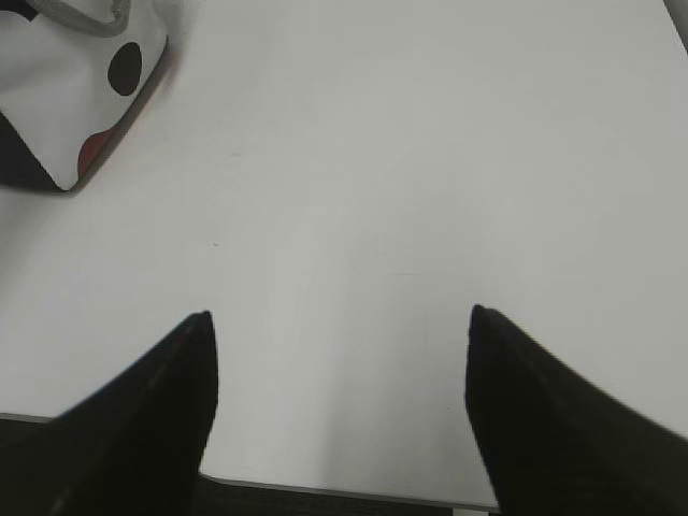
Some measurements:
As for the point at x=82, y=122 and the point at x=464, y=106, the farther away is the point at x=464, y=106.
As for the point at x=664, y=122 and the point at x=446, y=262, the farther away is the point at x=664, y=122.
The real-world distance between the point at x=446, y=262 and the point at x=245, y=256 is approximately 6.0 inches.
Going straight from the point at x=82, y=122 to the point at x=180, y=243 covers 5.0 inches.
